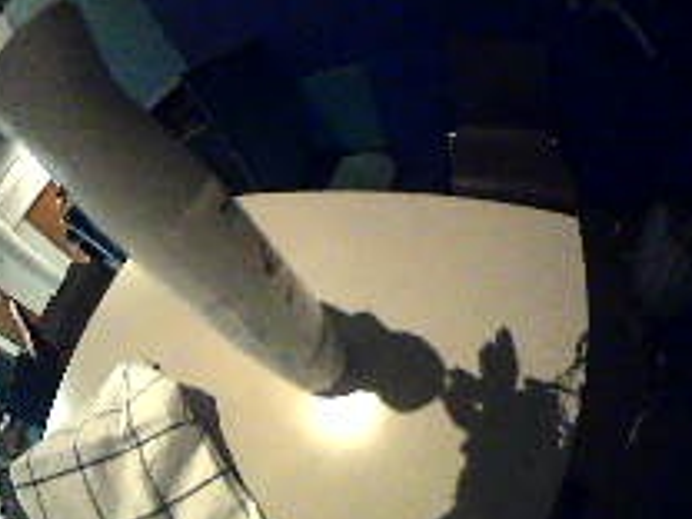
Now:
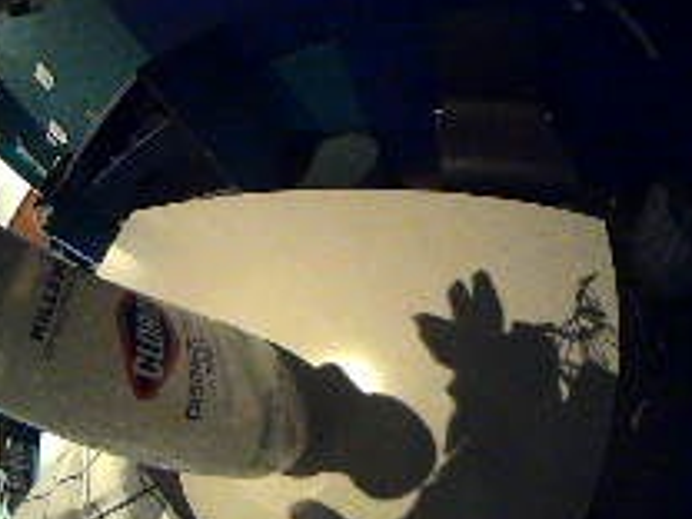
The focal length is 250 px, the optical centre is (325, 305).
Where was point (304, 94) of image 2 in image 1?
[329, 112]
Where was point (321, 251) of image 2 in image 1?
[356, 235]
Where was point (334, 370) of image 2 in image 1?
[366, 316]
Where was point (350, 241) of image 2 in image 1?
[379, 228]
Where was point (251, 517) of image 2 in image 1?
[288, 440]
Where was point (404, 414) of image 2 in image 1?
[420, 344]
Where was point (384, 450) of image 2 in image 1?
[405, 372]
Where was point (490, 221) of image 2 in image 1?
[485, 217]
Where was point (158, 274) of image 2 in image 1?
hidden
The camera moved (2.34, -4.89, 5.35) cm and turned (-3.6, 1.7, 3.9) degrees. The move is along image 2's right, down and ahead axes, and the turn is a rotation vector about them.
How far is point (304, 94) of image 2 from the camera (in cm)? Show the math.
Same point in image 1: (329, 112)
Lens distortion: too large to triangulate
Depth by eye ≈ 95.6 cm
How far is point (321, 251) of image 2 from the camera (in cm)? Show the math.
Same point in image 1: (356, 235)
Lens distortion: small
Without the rotation = (356, 235) rotated by (3.6, -1.7, -3.9) degrees = (344, 216)
Shift in y = 216 - 251 = -35 px
Pixels from centre = 216 - 305 = -89 px
Depth = (focal length * move down - pixels from centre * move ahead) / shift = (250 * (-4.89) - (-89) * 5.35) / (-35) = (-1222.5 - (-476.15)) / (-35) = -746.35 / (-35) = 21.3 cm
